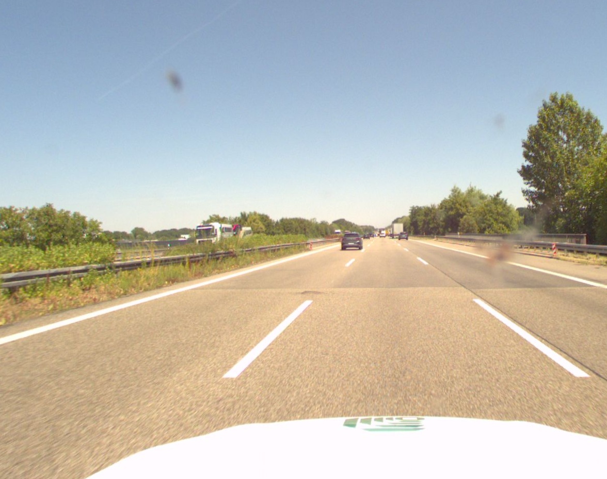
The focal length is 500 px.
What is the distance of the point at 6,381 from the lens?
19.6ft

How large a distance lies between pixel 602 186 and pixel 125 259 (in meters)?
26.0

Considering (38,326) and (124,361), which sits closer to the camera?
(124,361)

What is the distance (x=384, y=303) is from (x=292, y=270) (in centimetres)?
1119

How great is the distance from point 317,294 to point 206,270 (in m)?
9.47

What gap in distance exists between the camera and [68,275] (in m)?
14.1

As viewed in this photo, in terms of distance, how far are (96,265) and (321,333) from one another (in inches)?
382

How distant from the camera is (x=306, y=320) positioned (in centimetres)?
892

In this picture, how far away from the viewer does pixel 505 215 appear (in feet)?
243

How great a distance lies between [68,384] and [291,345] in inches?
103

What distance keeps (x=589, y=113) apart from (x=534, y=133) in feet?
12.8

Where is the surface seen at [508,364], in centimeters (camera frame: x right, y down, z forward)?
(238, 143, 550)

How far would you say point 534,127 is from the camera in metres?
34.8

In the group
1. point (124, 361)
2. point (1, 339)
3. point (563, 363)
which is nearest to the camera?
point (563, 363)

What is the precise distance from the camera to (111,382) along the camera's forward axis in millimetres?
5642

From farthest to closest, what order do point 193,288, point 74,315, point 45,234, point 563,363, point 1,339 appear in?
point 45,234
point 193,288
point 74,315
point 1,339
point 563,363

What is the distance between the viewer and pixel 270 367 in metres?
5.97

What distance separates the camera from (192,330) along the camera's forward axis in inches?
334

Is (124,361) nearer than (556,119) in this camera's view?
Yes

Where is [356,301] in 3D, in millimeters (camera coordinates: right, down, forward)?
(1267, 1372, 11248)

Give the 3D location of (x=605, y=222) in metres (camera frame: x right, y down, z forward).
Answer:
(16.67, -0.92, 25.31)

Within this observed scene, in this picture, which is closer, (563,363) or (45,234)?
(563,363)

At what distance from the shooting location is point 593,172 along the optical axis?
29.0 meters
